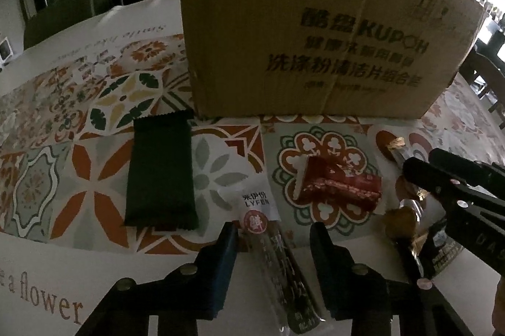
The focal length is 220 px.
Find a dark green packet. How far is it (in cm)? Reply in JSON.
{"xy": [160, 182], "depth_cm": 13.1}
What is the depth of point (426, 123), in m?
0.210
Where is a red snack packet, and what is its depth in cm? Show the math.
Position in the image: (321, 177)
Endpoints: (296, 176), (381, 189)
Apparent size = √((381 − 296)² + (189 − 176)²) = 86 px
Physical size ≈ 5.8 cm
Distance = focal length × physical size / apparent size = 220 × 5.8 / 86 = 14.8 cm
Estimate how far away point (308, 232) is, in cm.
13.2
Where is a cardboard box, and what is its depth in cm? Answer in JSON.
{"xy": [301, 19], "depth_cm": 10.3}
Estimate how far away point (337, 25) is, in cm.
10.8
